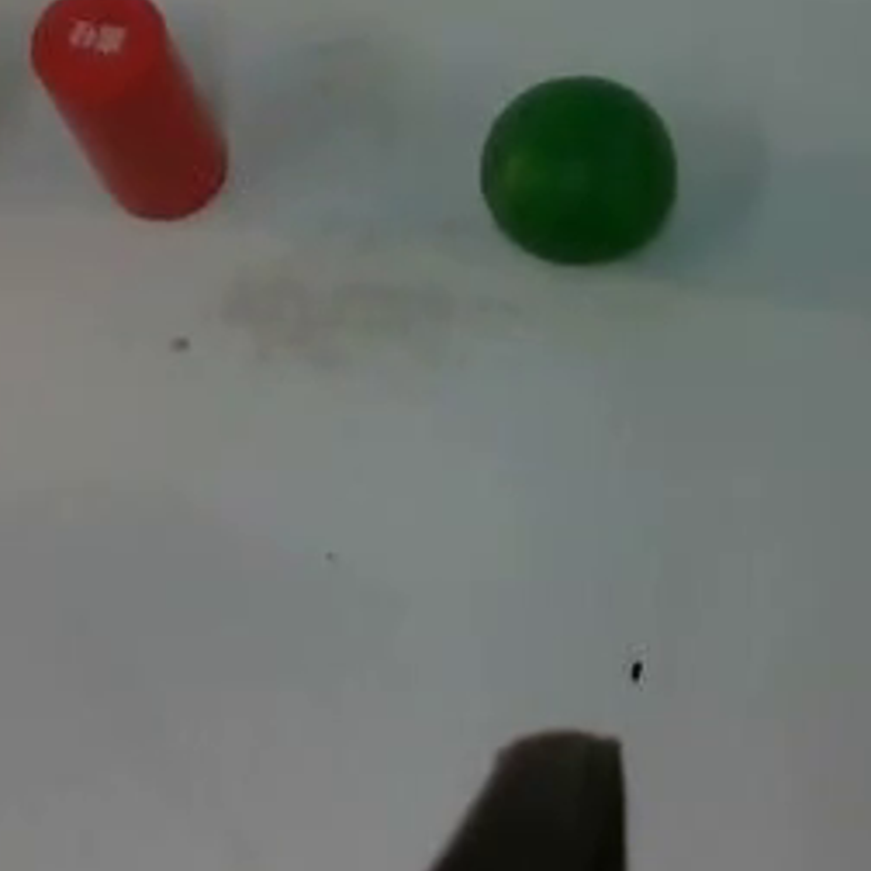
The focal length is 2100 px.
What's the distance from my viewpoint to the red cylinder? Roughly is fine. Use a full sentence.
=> In camera coordinates, the red cylinder has a depth of 18 inches.
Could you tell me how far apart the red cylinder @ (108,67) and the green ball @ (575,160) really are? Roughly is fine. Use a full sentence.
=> As the crow flies, the red cylinder @ (108,67) to the green ball @ (575,160) is 4 inches.
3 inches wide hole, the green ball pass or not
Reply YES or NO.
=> YES
